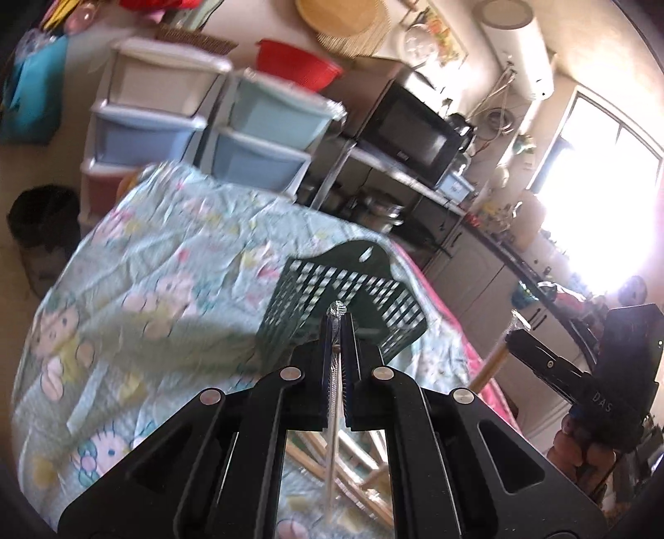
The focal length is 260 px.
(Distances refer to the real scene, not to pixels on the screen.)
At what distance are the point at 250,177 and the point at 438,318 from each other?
0.64 meters

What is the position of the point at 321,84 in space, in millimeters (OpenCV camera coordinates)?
(-28, -543, 633)

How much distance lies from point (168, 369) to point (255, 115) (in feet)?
2.02

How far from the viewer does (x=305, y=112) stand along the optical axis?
61.3 centimetres

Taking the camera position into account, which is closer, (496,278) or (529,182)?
(496,278)

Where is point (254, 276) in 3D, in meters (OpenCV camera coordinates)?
(-0.118, 0.019, 0.381)

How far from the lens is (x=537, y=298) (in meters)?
1.14

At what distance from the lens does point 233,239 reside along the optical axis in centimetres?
42.8

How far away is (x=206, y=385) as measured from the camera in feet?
0.69

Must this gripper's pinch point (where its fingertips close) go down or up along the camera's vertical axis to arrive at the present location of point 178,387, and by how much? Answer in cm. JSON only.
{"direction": "down", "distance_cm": 8.3}

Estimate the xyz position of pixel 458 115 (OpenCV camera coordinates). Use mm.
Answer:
(641, -753, 1011)

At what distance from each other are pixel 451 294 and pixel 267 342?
164.7 centimetres

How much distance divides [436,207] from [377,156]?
1041mm

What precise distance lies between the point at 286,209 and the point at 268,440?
624 millimetres

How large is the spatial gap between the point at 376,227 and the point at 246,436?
1.14 metres

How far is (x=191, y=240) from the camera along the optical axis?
1.203 feet

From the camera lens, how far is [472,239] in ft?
5.00

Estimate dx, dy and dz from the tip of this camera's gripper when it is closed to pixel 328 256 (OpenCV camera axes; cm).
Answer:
(-0.3, -4.3, 13.8)

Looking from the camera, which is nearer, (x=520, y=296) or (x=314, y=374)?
(x=314, y=374)

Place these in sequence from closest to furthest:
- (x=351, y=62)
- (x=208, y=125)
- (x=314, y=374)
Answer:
(x=314, y=374) < (x=208, y=125) < (x=351, y=62)

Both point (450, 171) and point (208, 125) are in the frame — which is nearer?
point (208, 125)

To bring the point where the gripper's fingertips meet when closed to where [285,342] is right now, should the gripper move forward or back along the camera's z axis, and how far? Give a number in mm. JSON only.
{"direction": "forward", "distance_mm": 93}

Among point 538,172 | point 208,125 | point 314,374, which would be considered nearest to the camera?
point 314,374

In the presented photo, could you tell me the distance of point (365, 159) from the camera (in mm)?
809

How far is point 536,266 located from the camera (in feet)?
5.19

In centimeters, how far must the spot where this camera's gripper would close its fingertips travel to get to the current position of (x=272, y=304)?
15.4

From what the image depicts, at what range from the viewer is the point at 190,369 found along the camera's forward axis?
0.704 ft
